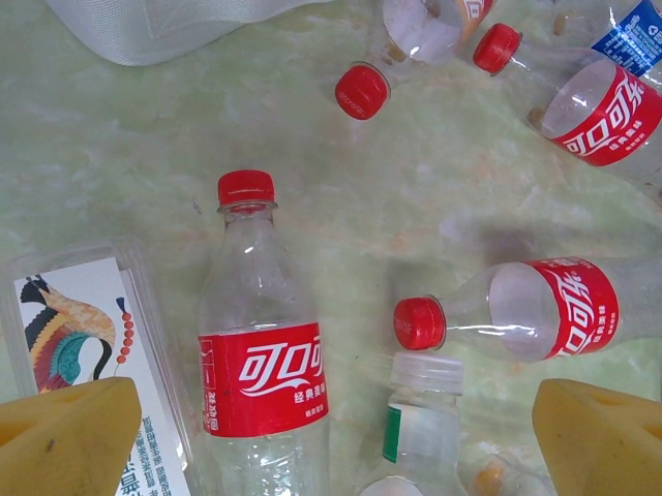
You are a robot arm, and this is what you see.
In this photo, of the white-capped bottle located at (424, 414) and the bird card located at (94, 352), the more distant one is the white-capped bottle.
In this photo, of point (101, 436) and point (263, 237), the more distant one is point (263, 237).
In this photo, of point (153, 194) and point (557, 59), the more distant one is point (557, 59).
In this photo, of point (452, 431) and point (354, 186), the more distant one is point (354, 186).
